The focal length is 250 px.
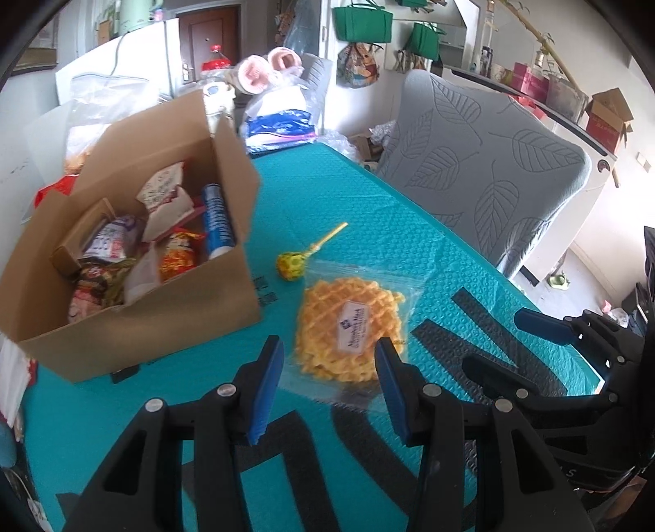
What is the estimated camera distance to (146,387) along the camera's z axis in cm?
15.5

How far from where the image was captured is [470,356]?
0.126 m

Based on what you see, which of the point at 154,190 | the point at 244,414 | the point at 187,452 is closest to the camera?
the point at 244,414

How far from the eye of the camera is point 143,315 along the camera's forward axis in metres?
0.127

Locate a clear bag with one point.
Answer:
[344,327]

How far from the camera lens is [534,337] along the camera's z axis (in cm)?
18.8

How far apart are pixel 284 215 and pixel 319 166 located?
5.28 inches

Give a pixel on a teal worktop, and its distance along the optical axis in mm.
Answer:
(368, 197), 329 mm

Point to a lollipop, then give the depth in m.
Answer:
[291, 264], 0.219 m

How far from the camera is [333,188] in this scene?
0.338 metres

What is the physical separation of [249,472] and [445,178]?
539 mm

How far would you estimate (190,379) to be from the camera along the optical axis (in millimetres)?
167

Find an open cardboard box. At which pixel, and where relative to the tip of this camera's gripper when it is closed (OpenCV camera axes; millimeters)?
(135, 327), offset (-127, -1, -1)

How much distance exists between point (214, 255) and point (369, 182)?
0.822 ft

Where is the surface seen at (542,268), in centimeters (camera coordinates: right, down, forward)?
(136.6, -5.6, 115.1)

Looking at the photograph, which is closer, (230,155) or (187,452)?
(187,452)

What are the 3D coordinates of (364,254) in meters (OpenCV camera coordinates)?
(0.040, -0.024, 0.261)

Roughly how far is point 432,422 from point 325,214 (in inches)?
10.62

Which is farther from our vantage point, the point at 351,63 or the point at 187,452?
the point at 351,63

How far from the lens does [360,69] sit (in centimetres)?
138.8

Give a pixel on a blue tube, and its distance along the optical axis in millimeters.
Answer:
[217,222], 235 millimeters

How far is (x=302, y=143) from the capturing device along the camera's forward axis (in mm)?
450
